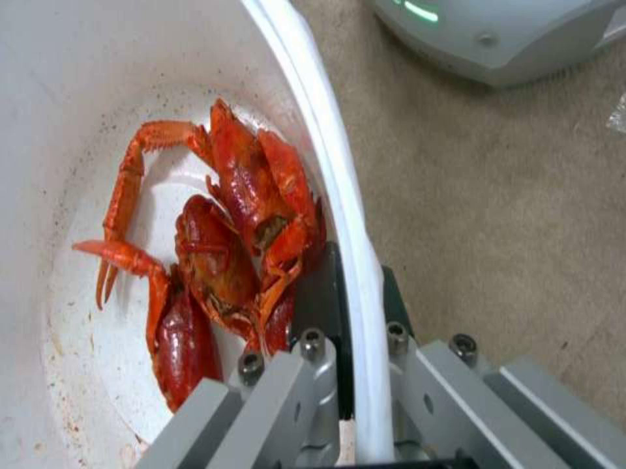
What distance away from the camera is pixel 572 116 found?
0.57 meters

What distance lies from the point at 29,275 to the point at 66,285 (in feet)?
0.06

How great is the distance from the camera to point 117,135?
0.667 ft

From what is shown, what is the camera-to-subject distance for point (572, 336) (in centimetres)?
58.2

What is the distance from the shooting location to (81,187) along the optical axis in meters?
0.21

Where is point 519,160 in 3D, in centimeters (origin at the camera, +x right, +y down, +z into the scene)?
(39.8, -10.8, 60.6)

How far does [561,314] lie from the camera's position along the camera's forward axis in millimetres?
587

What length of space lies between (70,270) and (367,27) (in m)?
0.70

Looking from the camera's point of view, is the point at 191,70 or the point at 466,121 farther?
the point at 466,121

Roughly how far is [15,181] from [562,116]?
0.76 m

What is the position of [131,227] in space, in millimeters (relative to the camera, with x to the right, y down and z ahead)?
(-117, -4, 203)

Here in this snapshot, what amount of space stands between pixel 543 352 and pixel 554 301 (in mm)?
76

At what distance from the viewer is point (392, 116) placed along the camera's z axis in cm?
69.8

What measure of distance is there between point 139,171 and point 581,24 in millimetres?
565

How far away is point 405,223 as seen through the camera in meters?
0.69

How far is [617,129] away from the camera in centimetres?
55.0

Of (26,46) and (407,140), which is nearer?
(26,46)

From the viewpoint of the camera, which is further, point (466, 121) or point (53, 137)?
point (466, 121)

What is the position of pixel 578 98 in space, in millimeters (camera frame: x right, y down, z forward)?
(480, -186, 569)

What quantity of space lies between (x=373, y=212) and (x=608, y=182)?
41.8 centimetres

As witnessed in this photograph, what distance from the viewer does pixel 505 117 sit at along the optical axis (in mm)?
614
